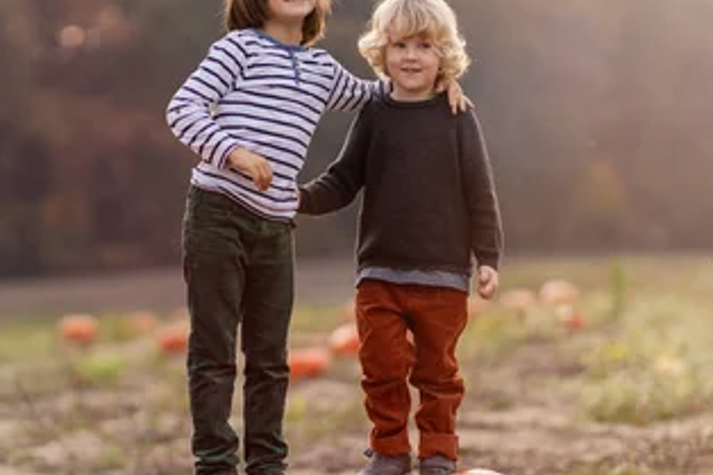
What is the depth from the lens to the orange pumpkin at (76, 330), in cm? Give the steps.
Opposite edges: (57, 329), (99, 329)
True size parallel to the image plane ≈ 38.5 cm
Size in the image = 99 − 57 = 42 px
Focal length ≈ 1620 px
Distance from the camera = focal length × true size ÷ size in the image = 1620 × 38.5 ÷ 42 = 1485.0 cm
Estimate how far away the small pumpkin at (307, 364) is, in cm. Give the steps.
Opposite edges: (288, 363), (330, 363)
True size parallel to the image plane ≈ 29.5 cm
Size in the image = 330 − 288 = 42 px
Distance from the camera = focal length × true size ÷ size in the image = 1620 × 29.5 ÷ 42 = 1137.9 cm
